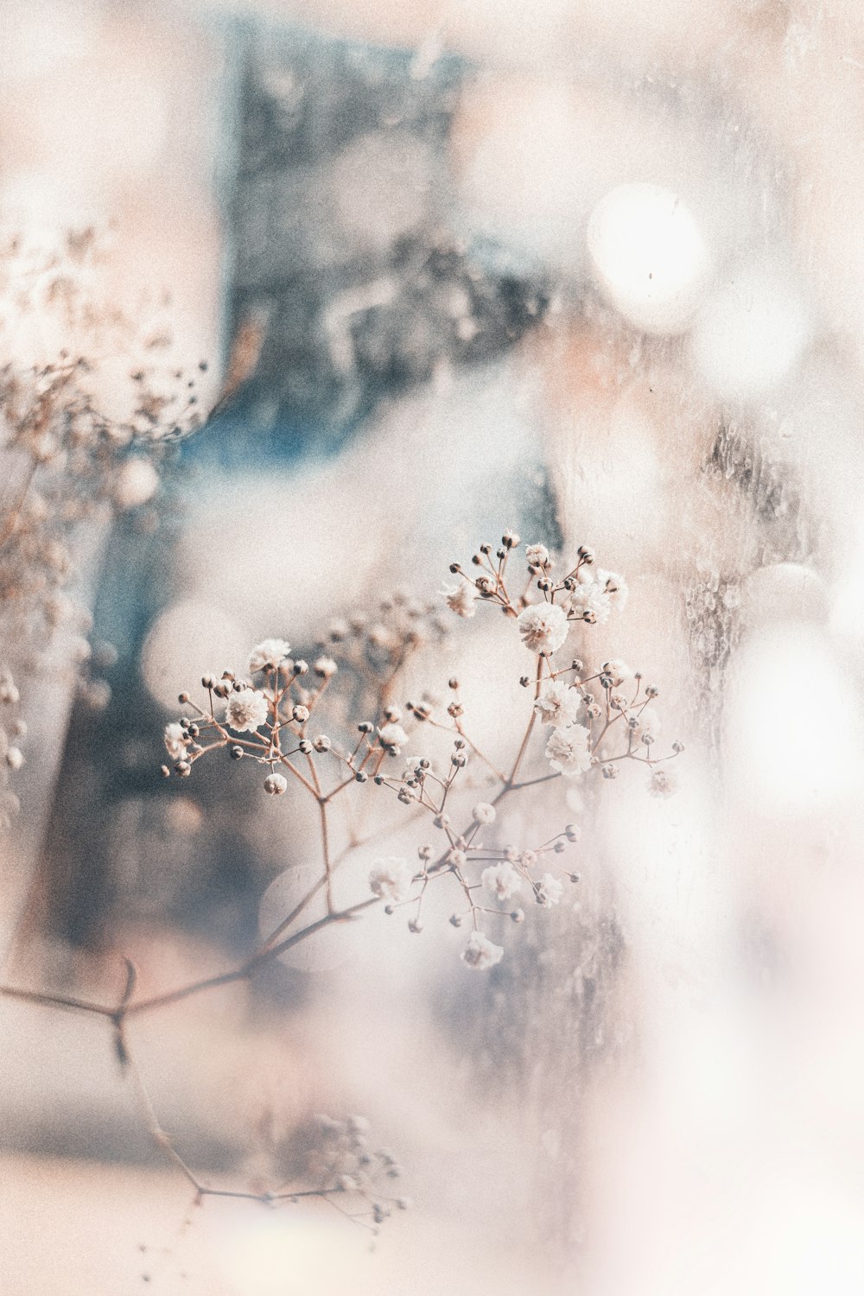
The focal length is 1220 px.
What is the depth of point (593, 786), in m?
0.17
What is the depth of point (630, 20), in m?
0.18
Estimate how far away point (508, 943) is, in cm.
16.4
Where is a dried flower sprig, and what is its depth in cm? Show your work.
Location: (334, 765)
Opposite edges: (163, 772), (653, 710)
Span in pixels = sqrt((653 - 163)^2 + (772 - 710)^2) = 494 px
Actual span: about 6.5 cm
Distance = focal length * actual span / span in pixels = 1220 * 6.5 / 494 = 16.1 cm
